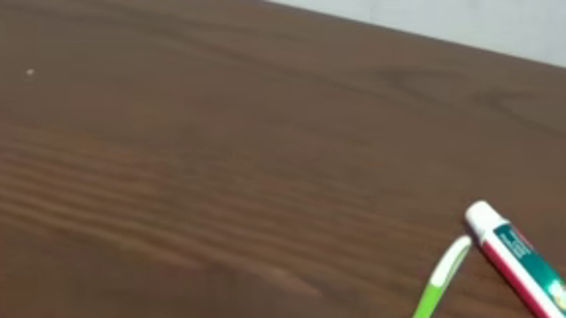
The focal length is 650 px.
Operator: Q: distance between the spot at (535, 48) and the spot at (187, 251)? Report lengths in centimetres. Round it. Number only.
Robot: 40
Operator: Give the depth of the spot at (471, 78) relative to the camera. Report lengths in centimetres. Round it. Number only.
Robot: 54
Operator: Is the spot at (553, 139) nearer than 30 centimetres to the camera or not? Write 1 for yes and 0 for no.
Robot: 0
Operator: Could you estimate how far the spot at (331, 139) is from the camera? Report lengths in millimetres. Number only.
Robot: 442
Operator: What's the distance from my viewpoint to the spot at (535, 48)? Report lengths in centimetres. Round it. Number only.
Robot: 58
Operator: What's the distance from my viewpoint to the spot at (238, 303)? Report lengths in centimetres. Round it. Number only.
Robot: 32
